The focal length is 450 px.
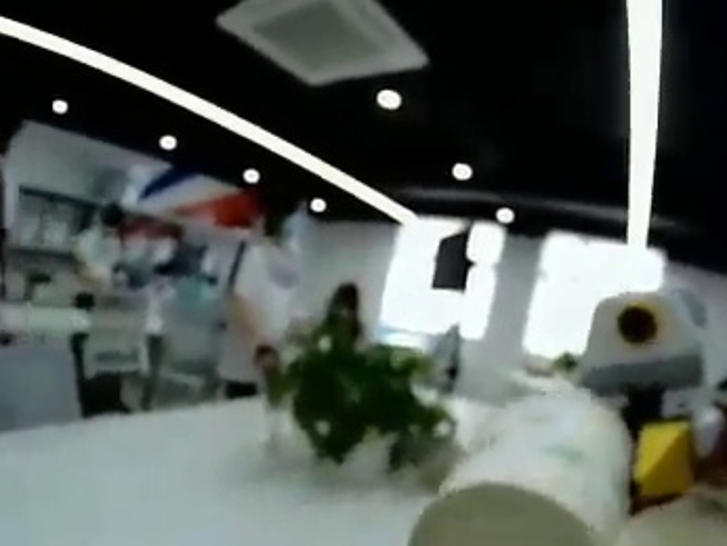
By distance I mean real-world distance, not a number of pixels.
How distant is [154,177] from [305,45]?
10.816 ft

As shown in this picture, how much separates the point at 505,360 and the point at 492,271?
3.609 ft

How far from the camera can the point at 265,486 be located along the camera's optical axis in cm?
79.1

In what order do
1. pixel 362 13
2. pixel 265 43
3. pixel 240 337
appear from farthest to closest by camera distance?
pixel 265 43, pixel 362 13, pixel 240 337

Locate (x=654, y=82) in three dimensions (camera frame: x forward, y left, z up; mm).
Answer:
(1793, -1341, 1067)

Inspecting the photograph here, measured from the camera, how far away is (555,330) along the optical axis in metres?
4.81

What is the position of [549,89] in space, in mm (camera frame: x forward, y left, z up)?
(2760, -1165, 1340)

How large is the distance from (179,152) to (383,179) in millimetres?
2622

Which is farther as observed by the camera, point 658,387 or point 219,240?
point 219,240

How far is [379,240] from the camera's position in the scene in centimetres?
602.7

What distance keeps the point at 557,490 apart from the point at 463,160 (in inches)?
186.51

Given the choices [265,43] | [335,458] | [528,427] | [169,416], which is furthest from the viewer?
[265,43]

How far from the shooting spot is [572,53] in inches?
89.54

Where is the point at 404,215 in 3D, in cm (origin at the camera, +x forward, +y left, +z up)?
(593.9, -51.8, 76.5)

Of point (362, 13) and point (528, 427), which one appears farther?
point (362, 13)

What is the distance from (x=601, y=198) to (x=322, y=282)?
3.78 metres

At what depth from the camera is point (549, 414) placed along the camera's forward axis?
135 millimetres

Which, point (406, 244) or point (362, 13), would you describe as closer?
point (362, 13)

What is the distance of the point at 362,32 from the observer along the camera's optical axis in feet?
7.11

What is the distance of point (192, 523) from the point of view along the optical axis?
1.958 feet

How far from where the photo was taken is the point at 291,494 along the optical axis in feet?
2.52

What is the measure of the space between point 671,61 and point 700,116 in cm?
61.6

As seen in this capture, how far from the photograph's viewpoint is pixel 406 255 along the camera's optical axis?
5.59m
